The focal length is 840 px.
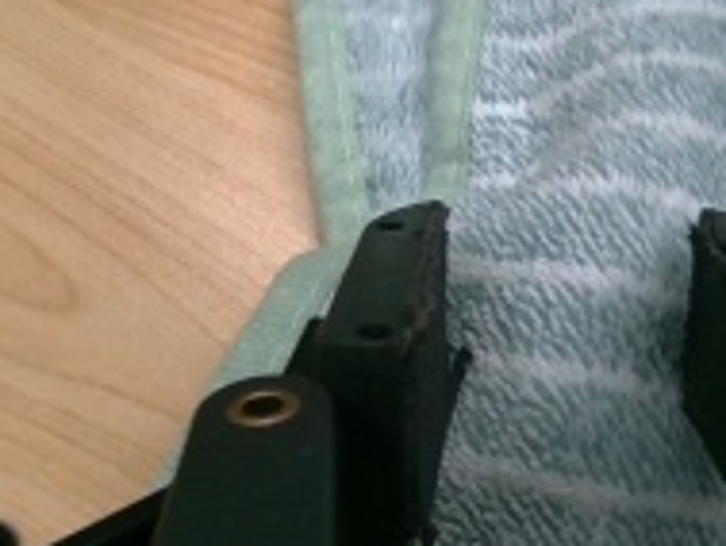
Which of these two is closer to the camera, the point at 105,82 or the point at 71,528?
the point at 71,528

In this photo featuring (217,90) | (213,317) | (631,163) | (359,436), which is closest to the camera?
(359,436)

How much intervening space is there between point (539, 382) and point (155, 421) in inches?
2.38

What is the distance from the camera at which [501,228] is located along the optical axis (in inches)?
3.90

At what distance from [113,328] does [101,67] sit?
54 mm

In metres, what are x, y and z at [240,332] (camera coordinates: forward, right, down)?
(0.121, -0.016, 0.008)

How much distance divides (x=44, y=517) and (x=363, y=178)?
0.216 feet

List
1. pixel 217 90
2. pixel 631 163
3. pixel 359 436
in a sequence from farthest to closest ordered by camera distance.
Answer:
pixel 217 90, pixel 631 163, pixel 359 436

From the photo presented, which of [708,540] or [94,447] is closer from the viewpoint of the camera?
[708,540]

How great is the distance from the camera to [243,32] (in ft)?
0.540

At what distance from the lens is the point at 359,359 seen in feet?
0.243

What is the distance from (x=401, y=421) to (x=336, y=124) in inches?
3.03

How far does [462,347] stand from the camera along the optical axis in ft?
0.316

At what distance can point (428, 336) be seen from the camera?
81 millimetres

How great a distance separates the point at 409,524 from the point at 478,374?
0.070 feet

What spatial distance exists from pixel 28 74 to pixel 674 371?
126 millimetres

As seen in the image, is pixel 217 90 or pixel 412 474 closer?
pixel 412 474

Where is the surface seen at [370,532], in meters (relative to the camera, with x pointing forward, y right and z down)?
(0.078, 0.001, 0.024)

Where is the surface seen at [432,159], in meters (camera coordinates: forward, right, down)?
(0.136, 0.012, -0.018)

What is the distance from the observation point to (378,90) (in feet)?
0.469

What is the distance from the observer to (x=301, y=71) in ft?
0.506

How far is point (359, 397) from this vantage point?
0.075 metres

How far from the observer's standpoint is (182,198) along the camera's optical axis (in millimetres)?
145
